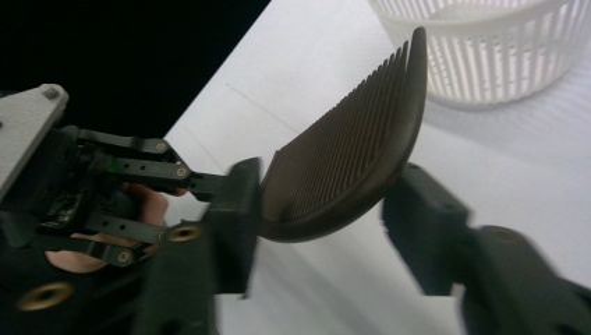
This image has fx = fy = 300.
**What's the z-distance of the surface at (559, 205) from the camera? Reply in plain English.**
From the viewpoint of this photo, the surface at (559, 205) is 0.186m away.

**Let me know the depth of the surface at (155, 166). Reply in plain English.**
The surface at (155, 166) lies at roughly 0.179m from the camera.

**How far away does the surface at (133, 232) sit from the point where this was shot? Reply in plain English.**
In this image, the depth of the surface at (133, 232) is roughly 0.164m.

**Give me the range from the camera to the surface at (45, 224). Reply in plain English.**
The range from the camera to the surface at (45, 224) is 0.161m.

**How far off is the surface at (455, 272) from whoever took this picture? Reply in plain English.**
The surface at (455, 272) has a depth from the camera of 0.072m.

